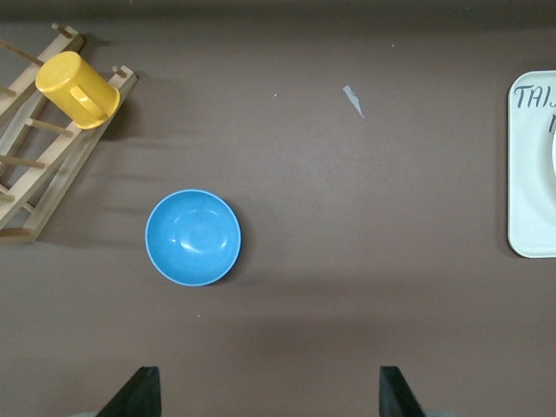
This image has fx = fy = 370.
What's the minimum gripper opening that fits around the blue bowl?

~13.3 centimetres

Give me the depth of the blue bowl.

~55.5 centimetres

